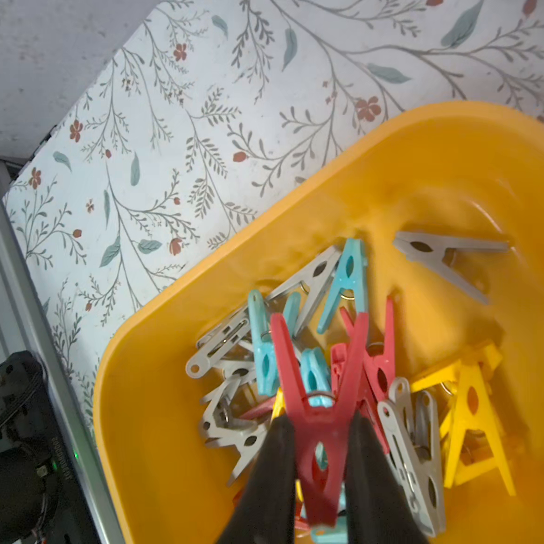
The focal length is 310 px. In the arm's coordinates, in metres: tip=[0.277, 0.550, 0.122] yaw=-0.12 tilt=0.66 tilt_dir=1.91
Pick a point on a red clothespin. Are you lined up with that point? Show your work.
Red clothespin: pixel (319, 421)
Where the gripper would land if lowered vertically: (321, 438)
Gap right in the image ≈ 0.002 m
Gap up in the image ≈ 0.007 m
Image right, in the arm's axes = (cos(yaw), sin(yaw)) = (cos(-0.12), sin(-0.12)) = (0.993, -0.120)
Image up, in the arm's axes = (-sin(yaw), cos(yaw)) = (0.120, 0.993)
Move = gap right · image right + gap up · image up = 0.002 · (0.993, -0.120) + 0.007 · (0.120, 0.993) = (0.003, 0.007) m
New position = tip + move = (0.277, 0.550) + (0.003, 0.007) = (0.280, 0.557) m
Distance to move = √(0.003² + 0.007²) = 0.008 m
Lined up (within 0.02 m)? 0.008 < 0.02, so yes
